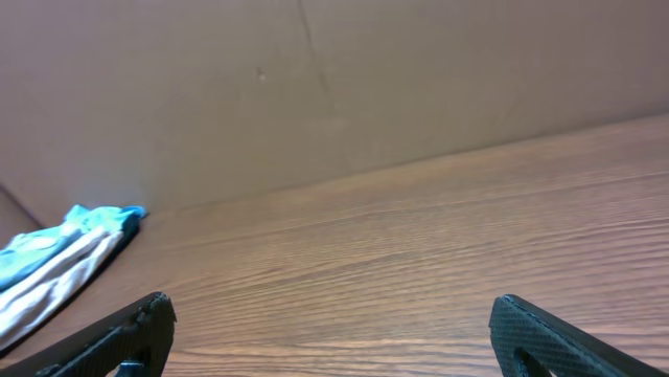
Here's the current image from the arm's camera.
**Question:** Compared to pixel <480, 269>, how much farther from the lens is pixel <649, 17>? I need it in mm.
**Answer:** ~121 millimeters.

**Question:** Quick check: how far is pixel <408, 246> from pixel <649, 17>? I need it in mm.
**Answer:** ~464 millimeters.

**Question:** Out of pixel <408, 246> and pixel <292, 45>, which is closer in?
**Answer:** Pixel <408, 246>.

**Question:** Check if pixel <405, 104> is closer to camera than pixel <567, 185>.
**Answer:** No.

